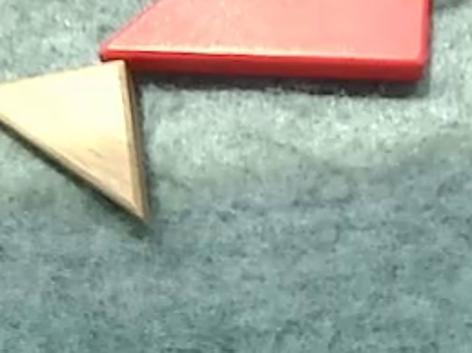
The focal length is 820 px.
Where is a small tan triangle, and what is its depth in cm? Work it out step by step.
Location: (73, 115)
Edges: (54, 161), (121, 63)
Span in pixels = sqrt((121 - 54)^2 + (161 - 63)^2) = 119 px
Physical span: about 2.4 cm
Distance = focal length * physical span / span in pixels = 820 * 2.4 / 119 = 16.5 cm
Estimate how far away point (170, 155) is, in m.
0.177
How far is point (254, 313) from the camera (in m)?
0.170
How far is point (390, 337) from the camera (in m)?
0.168
